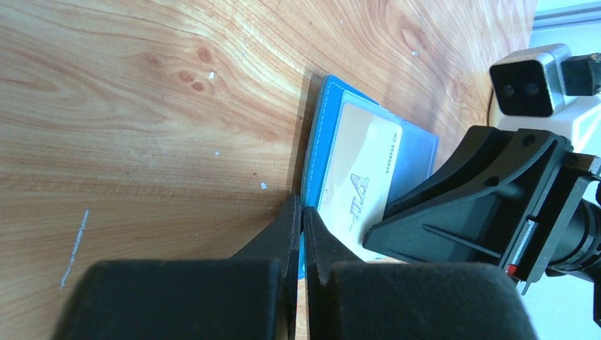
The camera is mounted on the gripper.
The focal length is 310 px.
**camera to the spot at pixel <20, 87> distance pls**
Around 7.4 cm.

**camera to the spot at pixel <380, 48> distance pls**
Around 19.5 cm.

**camera to the spot at pixel <517, 265> distance pls**
Around 18.0 cm.

**camera to the spot at pixel <555, 41> distance pls**
Around 67.2 cm.

**camera to the spot at pixel <29, 86> distance pls**
Around 7.5 cm.

**camera to the spot at pixel <322, 86> distance pls**
Around 14.8 cm.

**How far off is the spot at pixel <327, 115> from whoever took this picture?**
Around 14.8 cm.

**Give me the direct distance from the spot at pixel <555, 41> to the spot at pixel <380, 48>.**
Around 72.7 cm.

